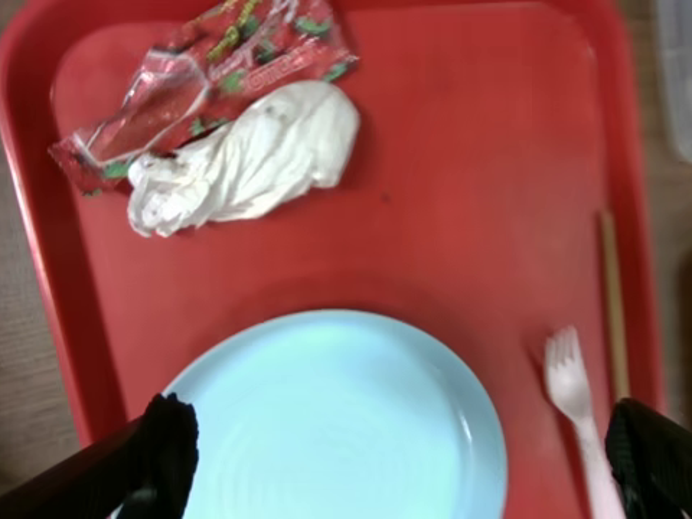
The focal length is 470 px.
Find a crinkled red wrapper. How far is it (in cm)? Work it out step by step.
Location: (263, 43)
Opposite edges: (170, 37), (214, 127)
Span in pixels = sqrt((214 - 170)^2 + (127 - 37)^2) = 100 px
Actual span: about 4.5 cm
Depth = focal length * actual span / span in pixels = 470 * 4.5 / 100 = 21.1 cm
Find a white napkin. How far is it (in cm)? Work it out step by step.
Location: (276, 153)
Opposite edges: (128, 210), (358, 115)
Span in pixels = sqrt((358 - 128)^2 + (210 - 115)^2) = 249 px
Actual span: about 10.5 cm
Depth = focal length * actual span / span in pixels = 470 * 10.5 / 249 = 19.8 cm
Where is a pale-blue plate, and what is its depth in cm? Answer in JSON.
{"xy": [349, 424], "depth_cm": 23.9}
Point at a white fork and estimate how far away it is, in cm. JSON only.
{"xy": [567, 376], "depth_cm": 26.9}
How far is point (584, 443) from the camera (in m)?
0.276
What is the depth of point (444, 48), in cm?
24.3
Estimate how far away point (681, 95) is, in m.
0.281
